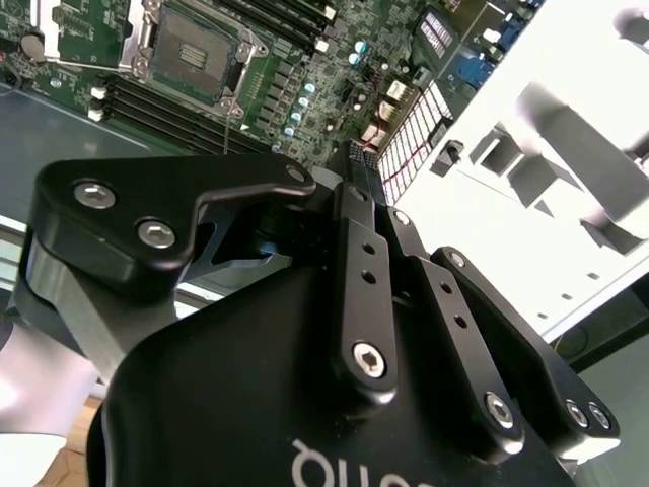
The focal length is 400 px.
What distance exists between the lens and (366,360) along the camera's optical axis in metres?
0.069

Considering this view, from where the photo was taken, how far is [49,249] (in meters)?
0.073

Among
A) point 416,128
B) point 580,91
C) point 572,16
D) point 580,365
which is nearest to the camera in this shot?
point 572,16

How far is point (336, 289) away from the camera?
0.267 ft

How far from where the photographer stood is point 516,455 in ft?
0.251

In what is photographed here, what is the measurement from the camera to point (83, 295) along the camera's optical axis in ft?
0.234

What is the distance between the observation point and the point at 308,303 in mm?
85

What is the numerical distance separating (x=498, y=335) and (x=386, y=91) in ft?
0.828

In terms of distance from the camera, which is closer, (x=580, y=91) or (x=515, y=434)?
(x=515, y=434)

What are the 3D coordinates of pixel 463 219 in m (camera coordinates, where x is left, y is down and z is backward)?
(-0.148, -0.023, -0.420)

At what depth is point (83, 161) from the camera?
79 millimetres

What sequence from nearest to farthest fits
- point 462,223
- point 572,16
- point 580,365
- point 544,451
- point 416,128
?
point 544,451
point 572,16
point 416,128
point 462,223
point 580,365

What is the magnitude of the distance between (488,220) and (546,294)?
14.5 cm

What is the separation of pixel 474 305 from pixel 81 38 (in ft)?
1.149

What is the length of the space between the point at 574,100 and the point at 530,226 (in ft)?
0.442

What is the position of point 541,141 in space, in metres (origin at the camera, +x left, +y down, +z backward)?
(-0.197, -0.090, -0.358)

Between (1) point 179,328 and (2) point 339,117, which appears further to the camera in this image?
(2) point 339,117

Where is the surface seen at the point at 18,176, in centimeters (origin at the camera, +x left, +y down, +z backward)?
(20.6, -4.5, -27.0)

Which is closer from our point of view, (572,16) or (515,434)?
(515,434)

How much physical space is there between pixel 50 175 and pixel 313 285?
56 mm

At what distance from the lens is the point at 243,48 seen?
30.4cm

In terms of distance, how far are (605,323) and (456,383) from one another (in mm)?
2018

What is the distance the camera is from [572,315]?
1.653ft
